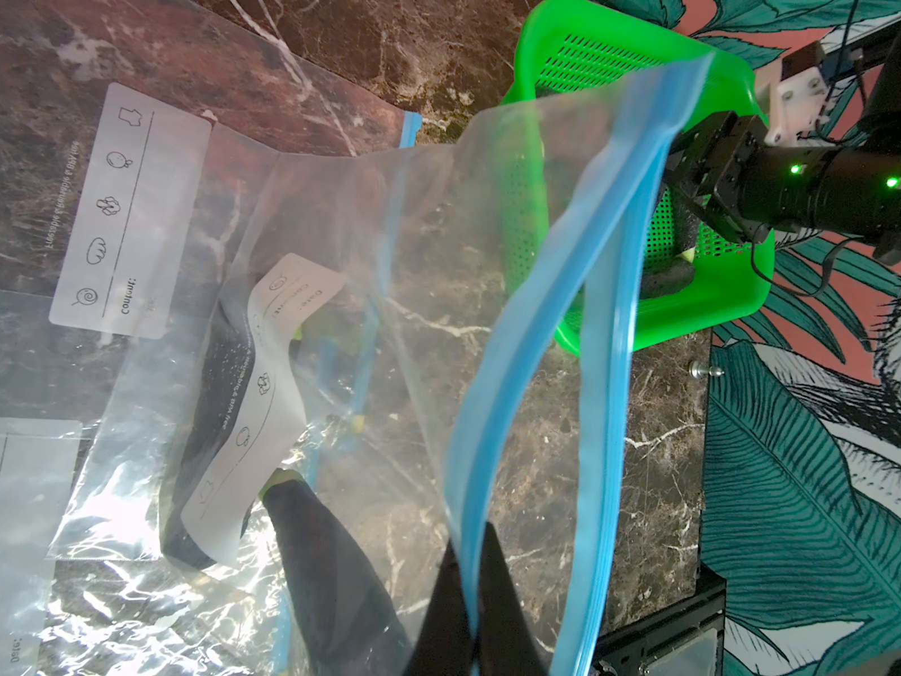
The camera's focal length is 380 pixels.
So which is further, the frosted white label seen at [135, 207] or the green perforated plastic basket seen at [581, 45]? Answer in a sentence. -> In this photo, of the frosted white label seen at [135, 207] and the green perforated plastic basket seen at [581, 45], the more distant one is the green perforated plastic basket.
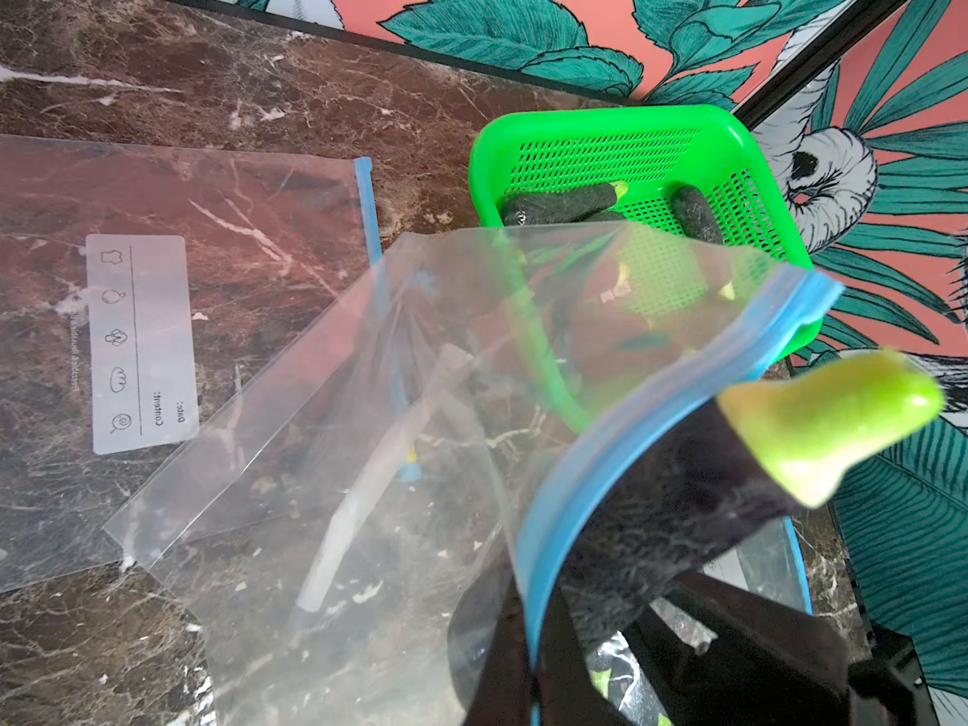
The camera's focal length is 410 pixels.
So which is further, the basket seen at [669, 147] or the white label seen at [136, 267]? Answer in a sentence. -> In this photo, of the basket seen at [669, 147] and the white label seen at [136, 267], the more distant one is the basket.
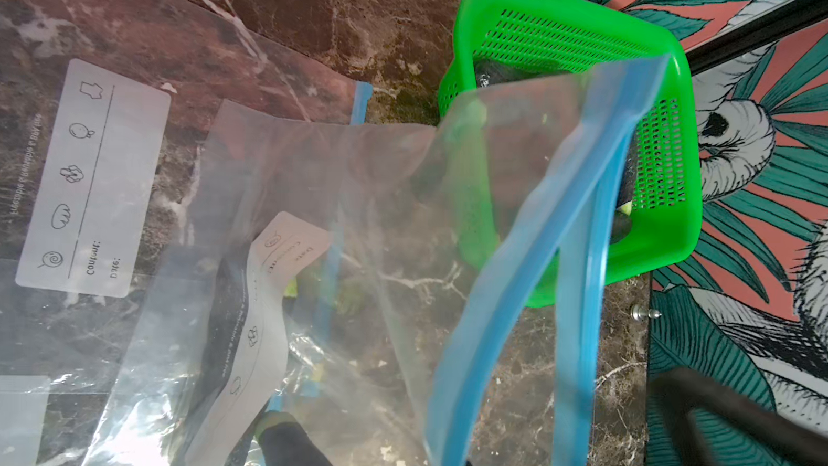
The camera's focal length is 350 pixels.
So which is further, the green perforated plastic basket seen at [526, 25] or the frosted white label seen at [88, 215]? Answer in a sentence. -> In this photo, of the green perforated plastic basket seen at [526, 25] and the frosted white label seen at [88, 215], the more distant one is the green perforated plastic basket.
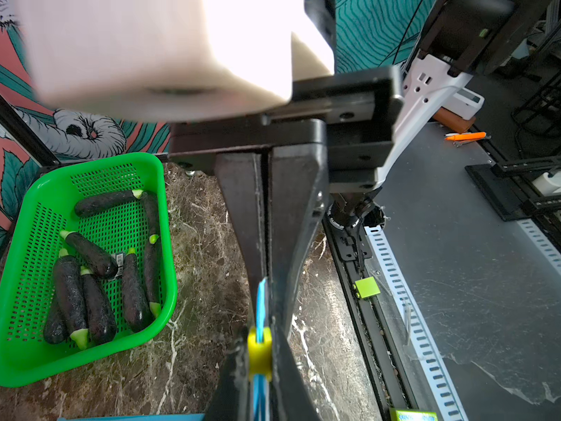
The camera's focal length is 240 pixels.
So which is further, the dark eggplant seen at [102, 262] or the green basket seen at [20, 360]? Answer in a sentence. -> In this photo, of the dark eggplant seen at [102, 262] and the green basket seen at [20, 360], the more distant one is the dark eggplant.
